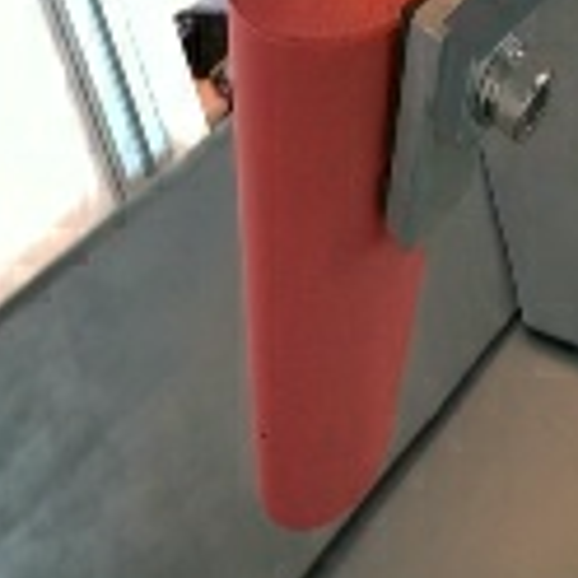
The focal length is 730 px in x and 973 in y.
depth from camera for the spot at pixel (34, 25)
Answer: 50.9 centimetres
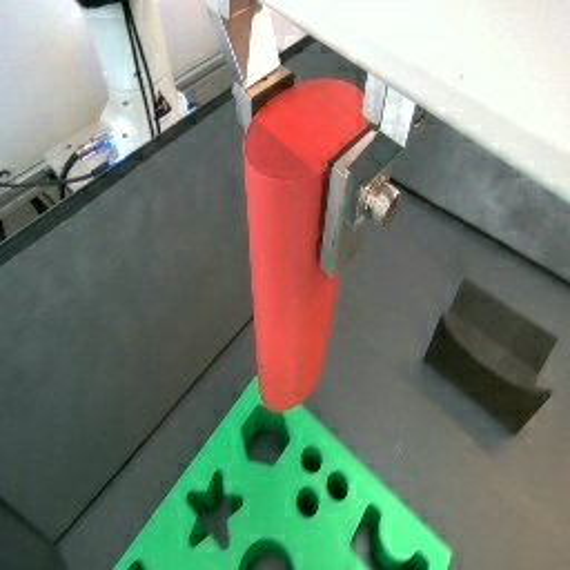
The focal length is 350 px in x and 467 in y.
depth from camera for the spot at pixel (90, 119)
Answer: 86.6 centimetres
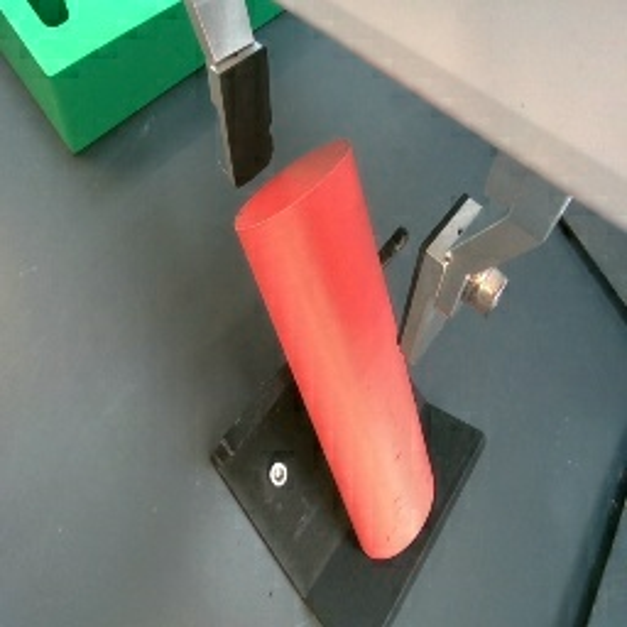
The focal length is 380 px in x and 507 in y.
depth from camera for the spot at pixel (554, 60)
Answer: 6.1 centimetres
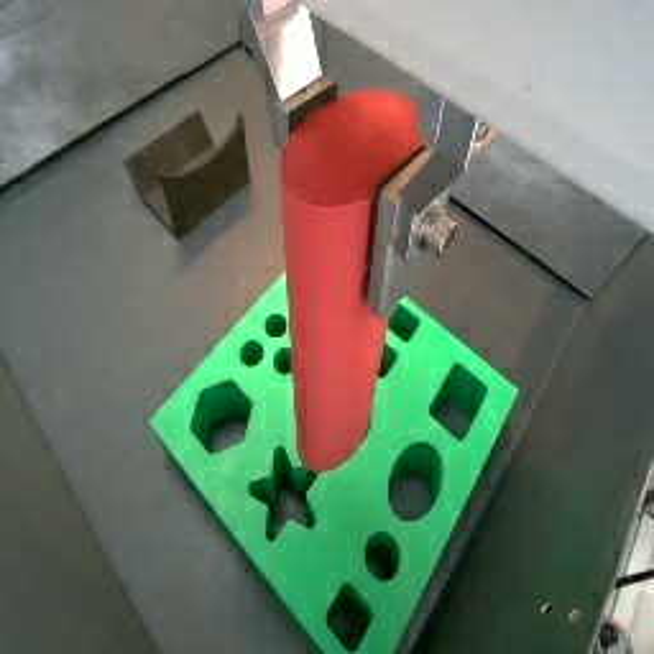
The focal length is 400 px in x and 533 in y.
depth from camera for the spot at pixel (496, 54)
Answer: 7.0 centimetres
